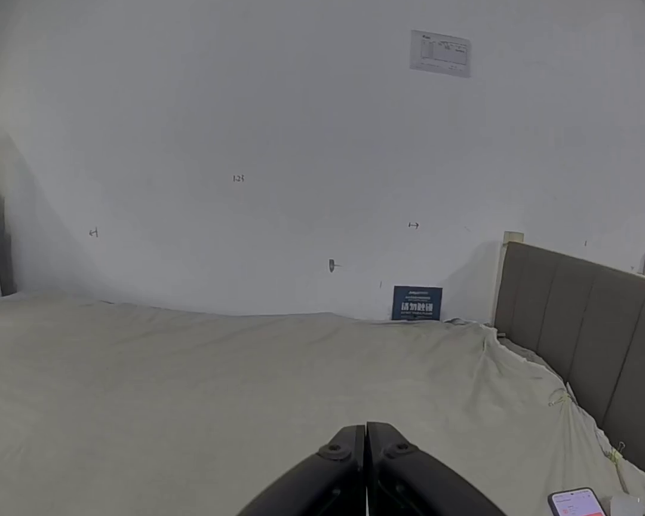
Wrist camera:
How far is point (273, 344) from where the picture was taken? Tell me briefly.

Roughly 890 millimetres from the viewpoint.

Is the distance from the camera to point (576, 334) greater than the distance to point (372, 202)? True or false?

false

depth from camera for point (288, 228)
Tell me briefly.

The depth is 1154 millimetres.

When you look at this picture and think about how far things are from the camera, which would you say is nearer, point (422, 227) or point (611, 278)? Tell me briefly.

The nearer one is point (611, 278).

